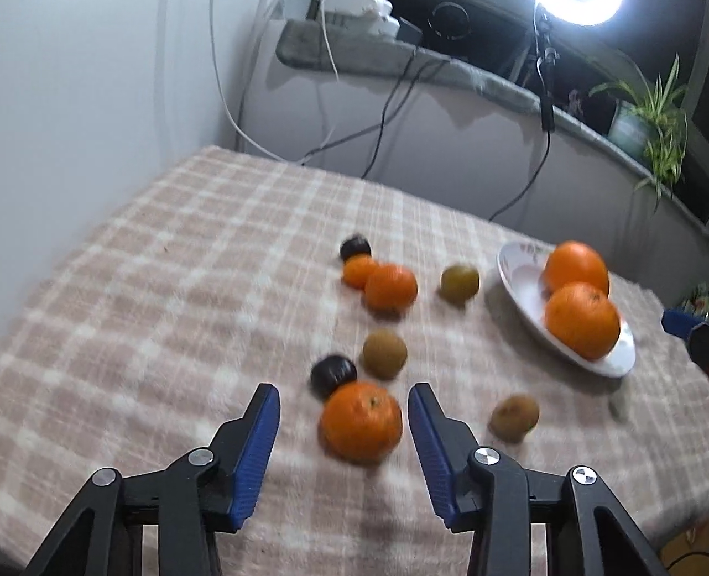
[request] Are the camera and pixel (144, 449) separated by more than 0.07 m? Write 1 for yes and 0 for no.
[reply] 1
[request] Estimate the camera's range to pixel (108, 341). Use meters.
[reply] 0.158 m
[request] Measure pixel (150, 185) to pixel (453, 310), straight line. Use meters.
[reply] 0.321 m
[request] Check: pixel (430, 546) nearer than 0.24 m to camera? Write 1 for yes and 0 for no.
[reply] 1
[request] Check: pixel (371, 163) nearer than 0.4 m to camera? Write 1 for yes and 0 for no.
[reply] 0
